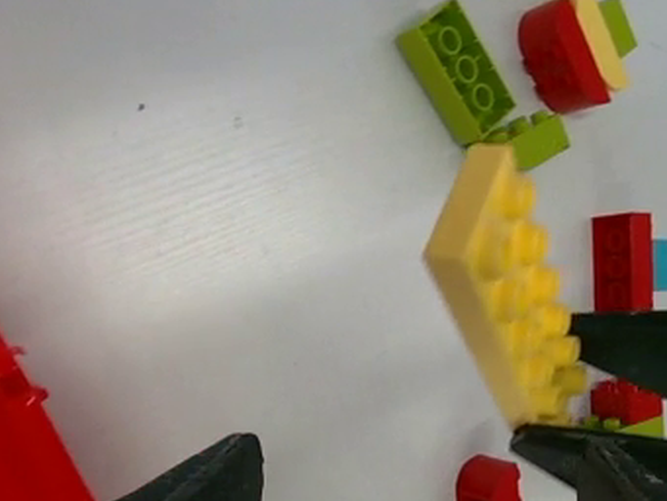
If the green brick at <456, 71> were knocked straight sideways toward the closer of the photo's left and right edges, which edge would it head for, right or left? -> right
To set a sponge in the opposite half of the image from the plate at <509, 286>, should the robot put it in the right or left half? -> left
